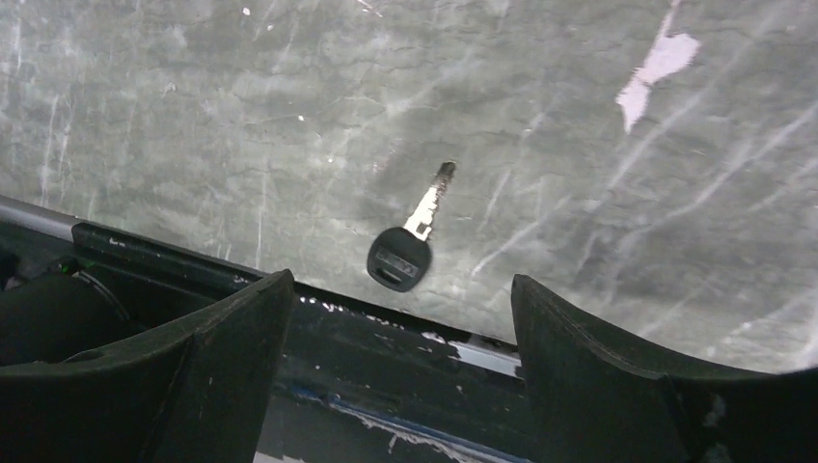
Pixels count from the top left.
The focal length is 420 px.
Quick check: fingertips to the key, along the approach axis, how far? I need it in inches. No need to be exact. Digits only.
1
